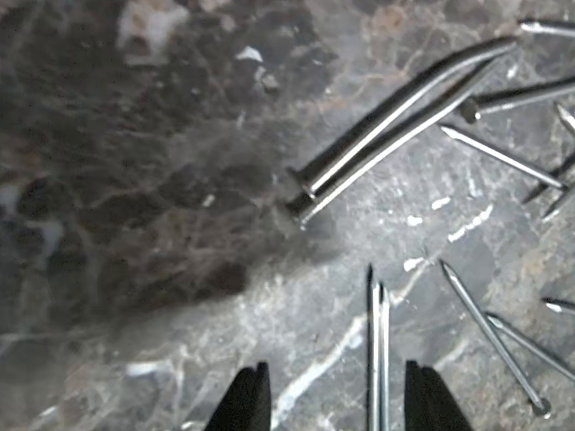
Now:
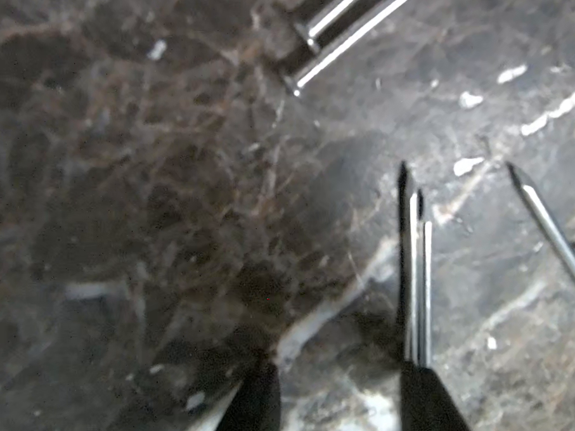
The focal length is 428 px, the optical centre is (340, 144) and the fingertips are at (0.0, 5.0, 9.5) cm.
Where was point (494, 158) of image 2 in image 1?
[431, 258]
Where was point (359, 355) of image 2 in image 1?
[337, 404]
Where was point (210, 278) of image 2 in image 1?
[232, 353]
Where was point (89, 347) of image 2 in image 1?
[139, 411]
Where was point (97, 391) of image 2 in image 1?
out of view
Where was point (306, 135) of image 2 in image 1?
[304, 250]
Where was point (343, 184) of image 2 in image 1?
[328, 281]
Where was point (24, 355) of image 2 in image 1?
[89, 421]
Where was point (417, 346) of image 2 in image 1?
[379, 391]
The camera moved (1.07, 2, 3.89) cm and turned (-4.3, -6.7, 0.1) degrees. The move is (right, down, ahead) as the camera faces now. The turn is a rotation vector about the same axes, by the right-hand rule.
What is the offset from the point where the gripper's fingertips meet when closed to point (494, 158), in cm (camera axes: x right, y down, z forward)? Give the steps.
Same point in image 1: (431, 258)
Lens distortion: small, but non-square pixels can throw off triangulation
Depth ~ 9.0 cm
Right of the camera = (x - centre x) * depth / focal length = (494 - 340) * 9.0 / 428 = 3.2 cm
Down from the camera = (y - centre y) * depth / focal length = (158 - 144) * 9.0 / 428 = 0.3 cm
Offset = (right, down, depth) - fingertips = (3.2, 0.3, 9.0) - (0.0, 5.0, 9.5) = (3.2, -4.7, -0.5) cm
Is that point where the fingertips would close? no
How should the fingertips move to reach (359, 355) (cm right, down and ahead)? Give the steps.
Same point in image 1: (337, 404)
Lens distortion: small
Corrected for the turn = (337, 404) rotated by (4.3, 6.7, -0.1) degrees = (387, 363)
Disparity in x = 387 - 359 = 28 px
Pixels from centre = 387 - 340 = 47 px
Depth = (focal length * move right - pixels from centre * move ahead) / disparity = (428 * 1.07 - 47 * 3.89) / 28 = (457.96 - 182.83) / 28 = 275.13 / 28 = 9.8 cm
Right of the camera ~ 0.4 cm
Down from the camera ~ 4.5 cm
Offset = (right, down, depth) - fingertips = (0.4, 4.5, 9.8) - (0.0, 5.0, 9.5) = (0.4, -0.5, 0.3) cm
Is that point where the fingertips would close? yes
